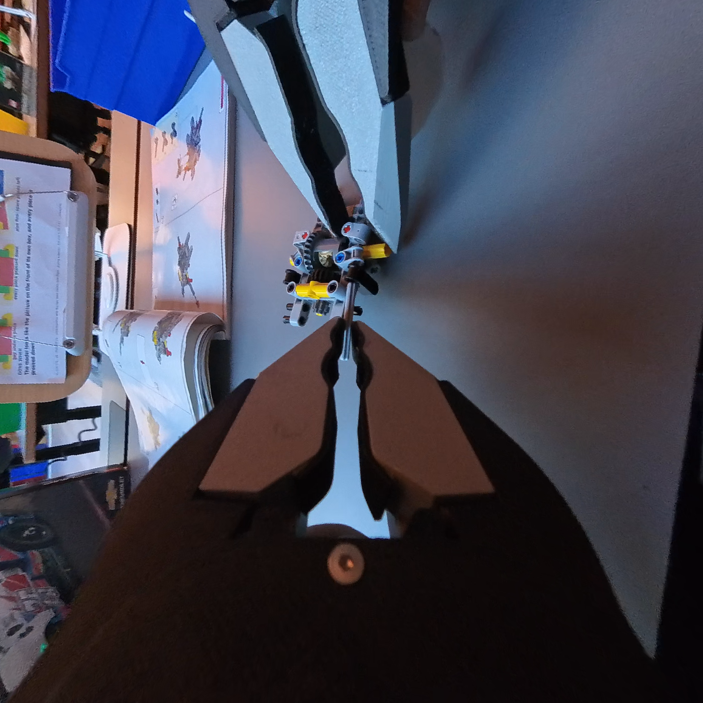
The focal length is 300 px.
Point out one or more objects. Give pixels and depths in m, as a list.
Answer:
- grey axle (349, 303): 0.149 m
- small brick assembly (327, 270): 0.171 m

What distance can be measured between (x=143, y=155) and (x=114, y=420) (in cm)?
42.7

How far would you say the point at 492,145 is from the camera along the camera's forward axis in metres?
0.136

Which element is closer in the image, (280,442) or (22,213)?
(280,442)

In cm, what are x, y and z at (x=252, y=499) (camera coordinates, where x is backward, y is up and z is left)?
(-6.3, -3.1, 2.1)

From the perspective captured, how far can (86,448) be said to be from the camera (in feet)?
5.227

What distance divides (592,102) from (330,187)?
0.108m

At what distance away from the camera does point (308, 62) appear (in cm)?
10.6

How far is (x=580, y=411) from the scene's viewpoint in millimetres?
115

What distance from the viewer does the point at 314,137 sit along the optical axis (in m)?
0.141

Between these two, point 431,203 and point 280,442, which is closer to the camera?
point 280,442

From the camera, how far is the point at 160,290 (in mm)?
375

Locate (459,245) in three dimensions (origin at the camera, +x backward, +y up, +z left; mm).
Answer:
(-145, 50, -51)

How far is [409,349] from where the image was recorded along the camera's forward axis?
0.161 m

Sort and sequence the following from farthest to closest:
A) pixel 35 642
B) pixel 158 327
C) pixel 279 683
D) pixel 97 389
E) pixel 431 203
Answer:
pixel 97 389 > pixel 35 642 > pixel 158 327 > pixel 431 203 > pixel 279 683

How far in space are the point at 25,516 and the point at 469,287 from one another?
0.575 meters

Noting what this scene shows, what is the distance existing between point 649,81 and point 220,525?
183mm

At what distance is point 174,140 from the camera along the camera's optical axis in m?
0.353
